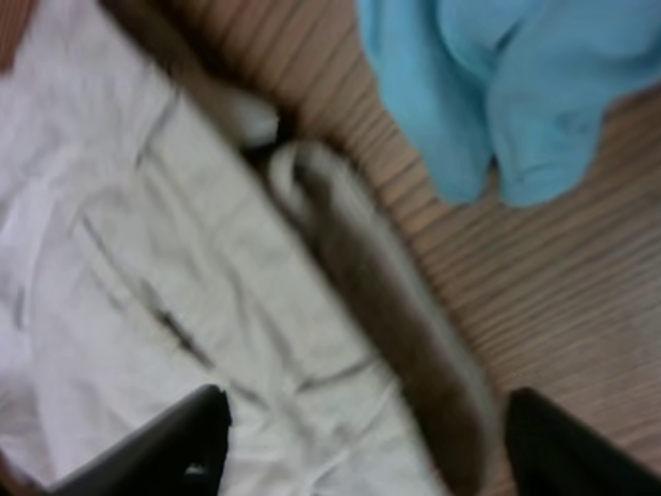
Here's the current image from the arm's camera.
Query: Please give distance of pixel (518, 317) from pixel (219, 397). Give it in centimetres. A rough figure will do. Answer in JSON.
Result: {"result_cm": 14}
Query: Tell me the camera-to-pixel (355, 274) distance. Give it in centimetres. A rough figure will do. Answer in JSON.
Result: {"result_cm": 22}
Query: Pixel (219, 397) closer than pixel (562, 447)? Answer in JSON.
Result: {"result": false}
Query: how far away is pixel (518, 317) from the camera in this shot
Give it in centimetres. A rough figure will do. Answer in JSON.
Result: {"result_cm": 19}
